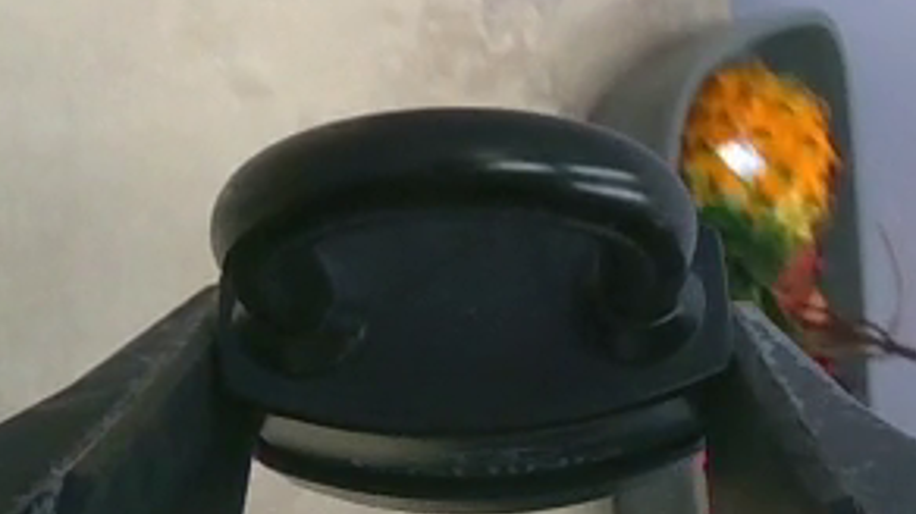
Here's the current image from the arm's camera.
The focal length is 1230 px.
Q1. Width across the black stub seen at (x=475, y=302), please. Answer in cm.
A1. 5.3

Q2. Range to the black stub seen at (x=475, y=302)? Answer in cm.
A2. 12.6

